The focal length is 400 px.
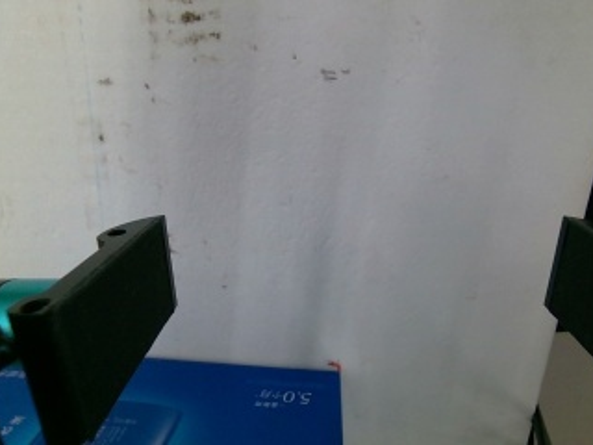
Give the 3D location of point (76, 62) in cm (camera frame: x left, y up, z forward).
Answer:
(12.1, 8.9, 23.1)

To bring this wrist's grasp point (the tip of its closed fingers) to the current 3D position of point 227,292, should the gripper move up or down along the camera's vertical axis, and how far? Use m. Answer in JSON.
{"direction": "down", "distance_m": 0.037}

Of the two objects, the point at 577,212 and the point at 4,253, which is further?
the point at 4,253

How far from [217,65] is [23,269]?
180 mm

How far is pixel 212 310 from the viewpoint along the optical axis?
267 mm

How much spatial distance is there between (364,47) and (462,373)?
22.1 centimetres

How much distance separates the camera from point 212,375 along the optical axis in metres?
0.264

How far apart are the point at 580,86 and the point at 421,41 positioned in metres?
0.094

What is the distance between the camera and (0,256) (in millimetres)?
267

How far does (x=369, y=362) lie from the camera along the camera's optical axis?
27.1cm

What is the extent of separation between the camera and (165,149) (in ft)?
0.789

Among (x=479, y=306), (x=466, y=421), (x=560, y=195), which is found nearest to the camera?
(x=560, y=195)

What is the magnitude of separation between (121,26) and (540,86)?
0.234 m

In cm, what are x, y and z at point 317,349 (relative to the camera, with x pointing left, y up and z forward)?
(-1.5, -8.5, 27.0)

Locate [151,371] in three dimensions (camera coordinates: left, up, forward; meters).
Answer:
(0.093, -0.096, 0.264)

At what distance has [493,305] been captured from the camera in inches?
9.99

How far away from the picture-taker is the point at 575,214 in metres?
0.234

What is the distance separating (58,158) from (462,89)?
238 mm

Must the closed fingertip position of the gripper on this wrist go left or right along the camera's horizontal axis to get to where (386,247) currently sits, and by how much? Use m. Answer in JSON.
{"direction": "right", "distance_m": 0.039}

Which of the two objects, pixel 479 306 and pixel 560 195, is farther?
pixel 479 306

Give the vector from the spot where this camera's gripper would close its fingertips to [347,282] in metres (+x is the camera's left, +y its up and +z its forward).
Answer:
(-0.015, -0.031, 0.143)

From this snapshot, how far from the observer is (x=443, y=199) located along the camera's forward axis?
23.7 centimetres

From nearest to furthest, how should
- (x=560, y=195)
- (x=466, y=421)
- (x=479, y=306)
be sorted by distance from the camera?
(x=560, y=195) → (x=479, y=306) → (x=466, y=421)

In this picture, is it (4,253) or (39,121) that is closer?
(39,121)

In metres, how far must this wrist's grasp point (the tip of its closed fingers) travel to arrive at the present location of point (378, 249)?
0.140

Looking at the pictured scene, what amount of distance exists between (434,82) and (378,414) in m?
0.225

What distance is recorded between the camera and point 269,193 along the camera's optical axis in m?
0.243
